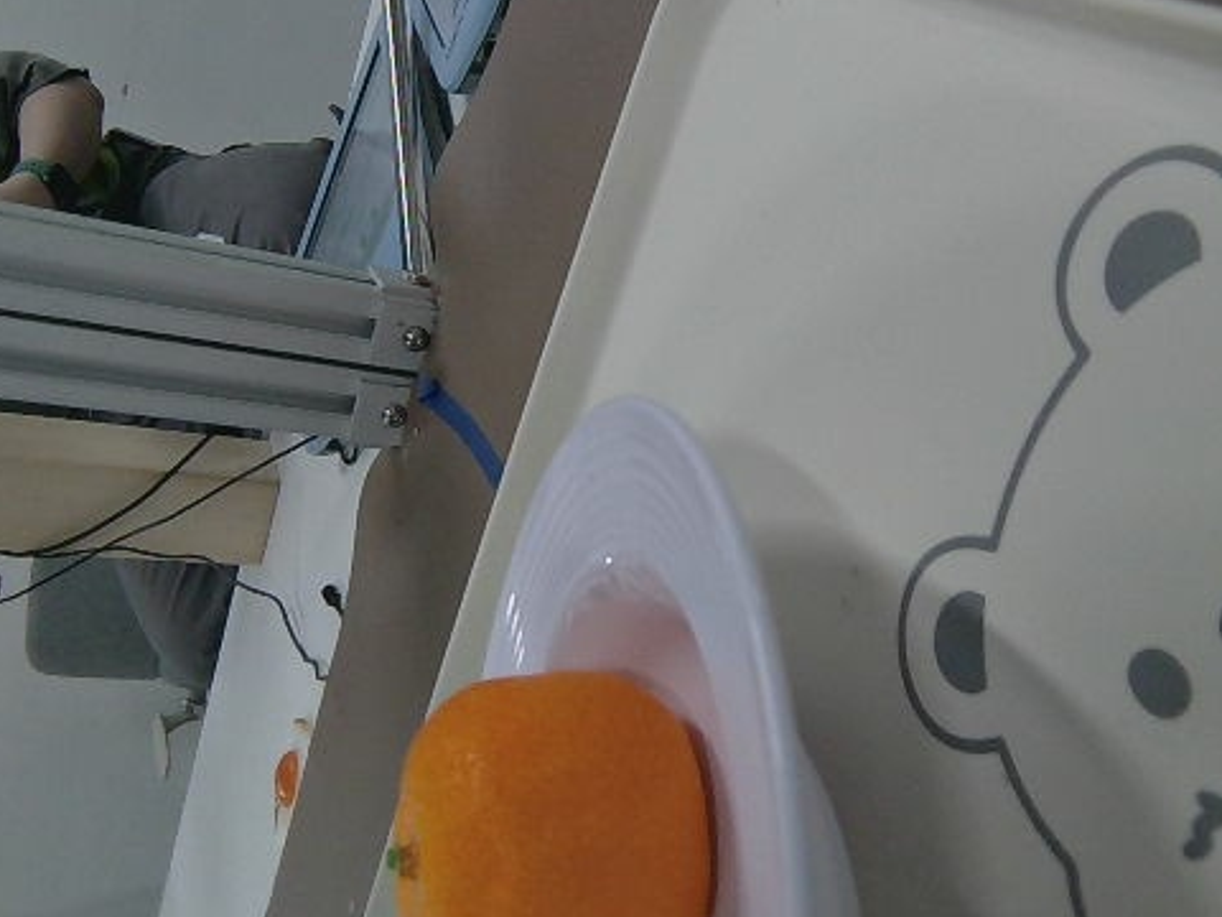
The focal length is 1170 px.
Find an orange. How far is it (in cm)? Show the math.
Location: (553, 839)
Edge pixels: (395, 835), (711, 835)
Size in pixels = 711 − 395 = 316 px
Physical size ≈ 5.0 cm
Depth = focal length × physical size / size in pixels = 1170 × 5.0 / 316 = 18.5 cm
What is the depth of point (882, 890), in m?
0.208
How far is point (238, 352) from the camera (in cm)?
42.7
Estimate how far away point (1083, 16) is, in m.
0.191
